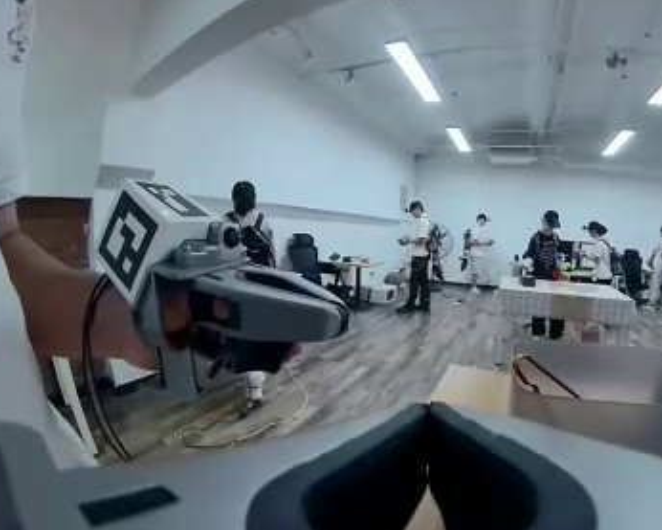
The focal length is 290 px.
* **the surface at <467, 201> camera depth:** 537 centimetres
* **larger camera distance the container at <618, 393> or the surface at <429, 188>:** the surface at <429, 188>
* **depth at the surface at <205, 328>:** 24 centimetres
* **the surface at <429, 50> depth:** 271 centimetres
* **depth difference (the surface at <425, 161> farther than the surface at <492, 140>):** 120 centimetres
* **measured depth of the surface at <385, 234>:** 542 centimetres
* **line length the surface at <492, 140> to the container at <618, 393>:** 564 centimetres
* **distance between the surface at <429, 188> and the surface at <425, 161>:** 63 centimetres
